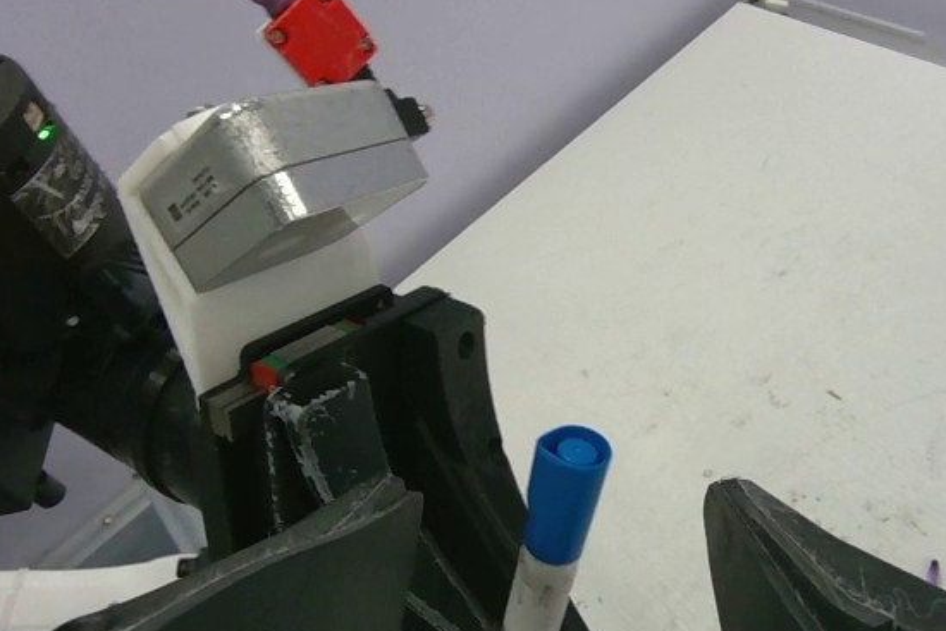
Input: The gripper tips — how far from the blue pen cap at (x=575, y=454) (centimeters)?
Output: 1.4
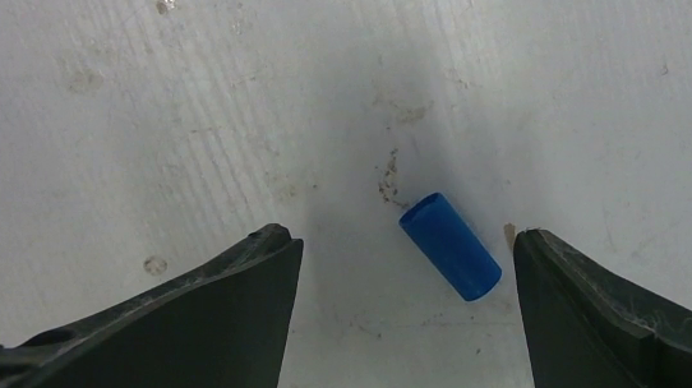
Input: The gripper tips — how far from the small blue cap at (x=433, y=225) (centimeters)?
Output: 1.5
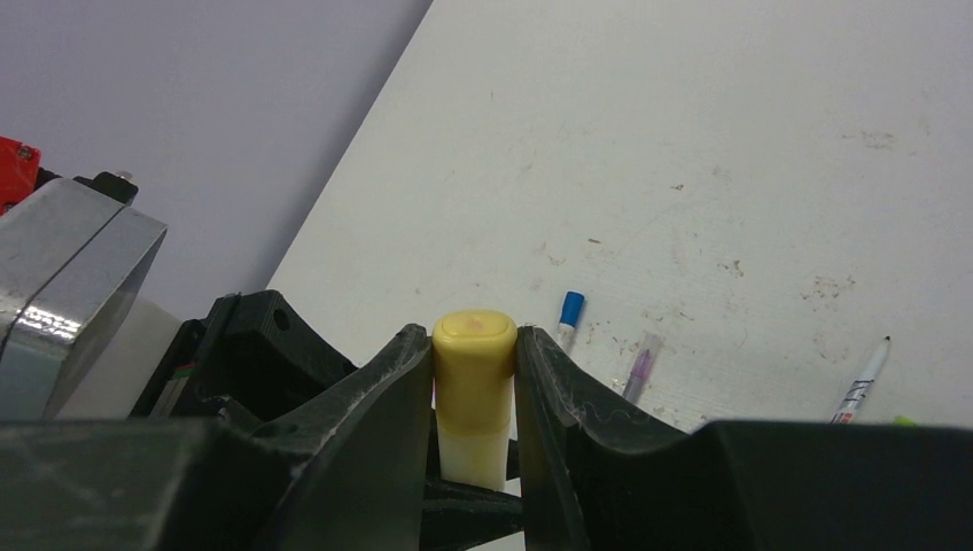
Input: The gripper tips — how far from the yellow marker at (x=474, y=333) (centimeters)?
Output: 1.6
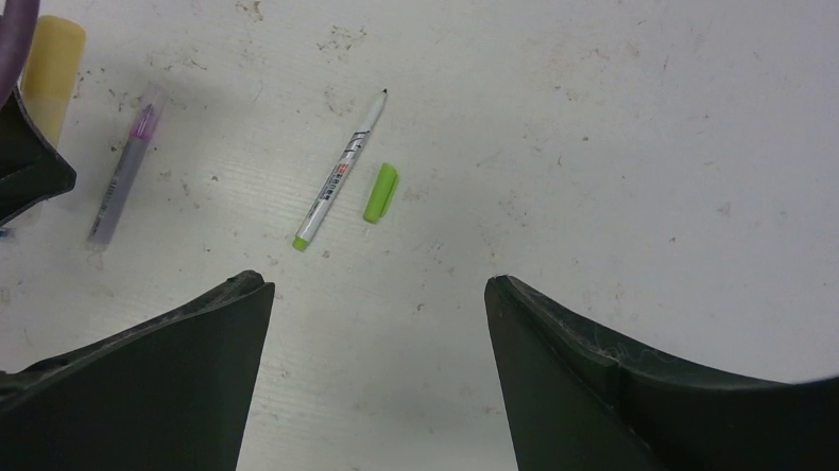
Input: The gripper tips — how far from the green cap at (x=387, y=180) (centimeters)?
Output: 18.7
